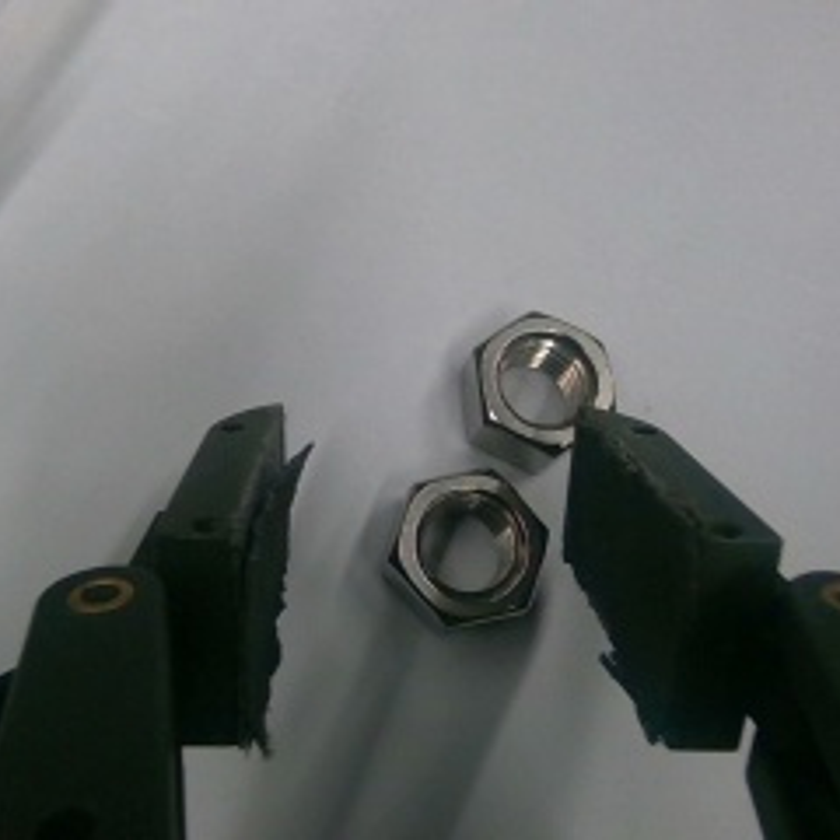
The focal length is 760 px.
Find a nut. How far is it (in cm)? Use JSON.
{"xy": [474, 495], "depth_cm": 11.1}
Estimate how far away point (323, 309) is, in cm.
12.9
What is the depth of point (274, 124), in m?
0.138
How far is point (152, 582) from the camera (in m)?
0.067
